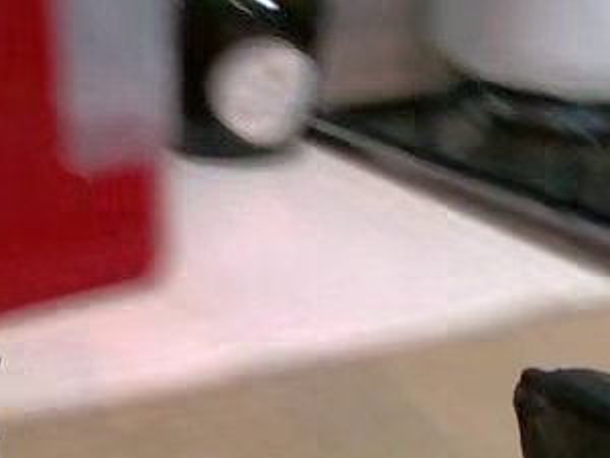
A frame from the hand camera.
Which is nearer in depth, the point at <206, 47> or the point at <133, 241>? the point at <133, 241>
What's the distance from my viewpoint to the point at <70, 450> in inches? 9.3 inches
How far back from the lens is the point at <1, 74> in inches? 10.7 inches
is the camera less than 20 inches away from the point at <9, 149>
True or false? true
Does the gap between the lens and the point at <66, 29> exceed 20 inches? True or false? false
